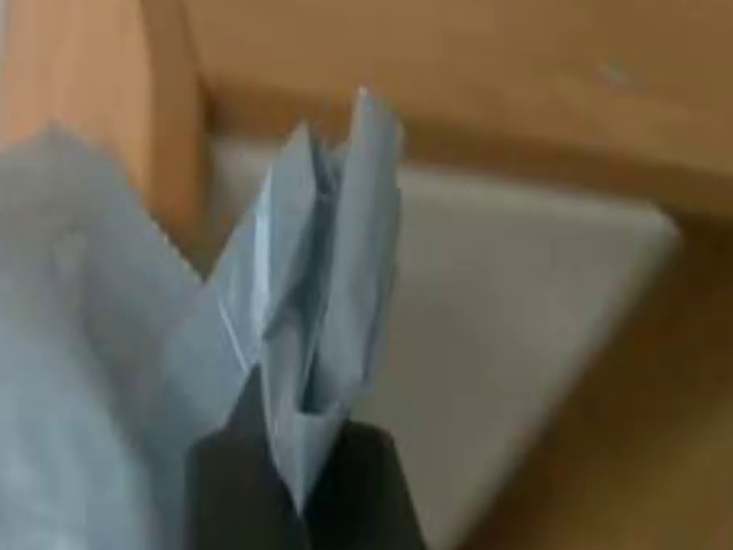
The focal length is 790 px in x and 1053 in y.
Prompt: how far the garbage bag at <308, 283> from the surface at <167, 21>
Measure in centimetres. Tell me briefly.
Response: Around 8.7cm.

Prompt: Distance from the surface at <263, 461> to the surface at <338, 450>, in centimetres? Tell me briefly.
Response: Estimated: 1.3cm.

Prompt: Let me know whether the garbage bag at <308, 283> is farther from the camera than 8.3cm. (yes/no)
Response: Yes

